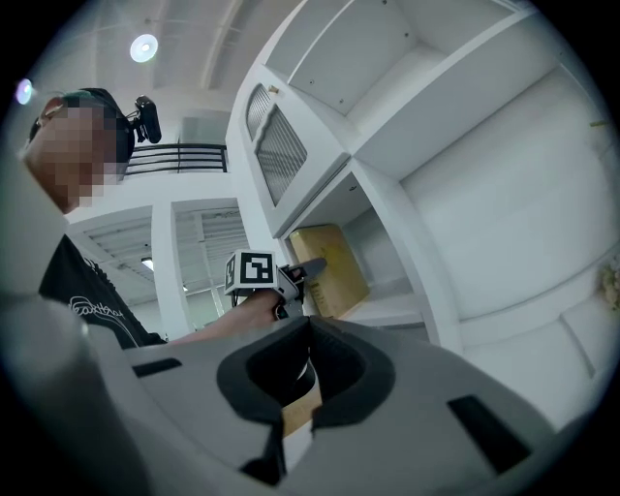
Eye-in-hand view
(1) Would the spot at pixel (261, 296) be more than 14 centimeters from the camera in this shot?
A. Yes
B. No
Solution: A
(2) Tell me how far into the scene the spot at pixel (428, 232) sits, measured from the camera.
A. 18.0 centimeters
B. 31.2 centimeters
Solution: B
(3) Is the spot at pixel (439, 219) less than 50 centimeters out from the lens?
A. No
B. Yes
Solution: B
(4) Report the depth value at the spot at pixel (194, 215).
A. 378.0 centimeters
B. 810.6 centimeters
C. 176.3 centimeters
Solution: C
